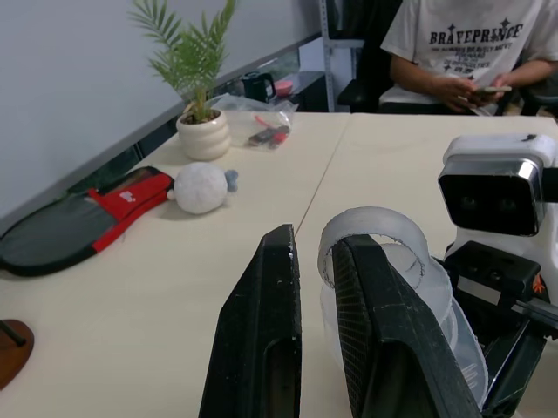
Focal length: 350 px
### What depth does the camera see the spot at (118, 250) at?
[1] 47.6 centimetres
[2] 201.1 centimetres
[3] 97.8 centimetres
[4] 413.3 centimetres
1

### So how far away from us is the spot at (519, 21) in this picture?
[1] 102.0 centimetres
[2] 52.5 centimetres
1

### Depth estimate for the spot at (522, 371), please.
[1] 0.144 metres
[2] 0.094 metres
1

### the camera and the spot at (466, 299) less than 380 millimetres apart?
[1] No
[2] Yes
2

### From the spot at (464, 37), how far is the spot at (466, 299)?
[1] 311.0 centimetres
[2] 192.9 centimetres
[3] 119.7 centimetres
3

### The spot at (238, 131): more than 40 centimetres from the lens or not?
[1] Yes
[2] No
1

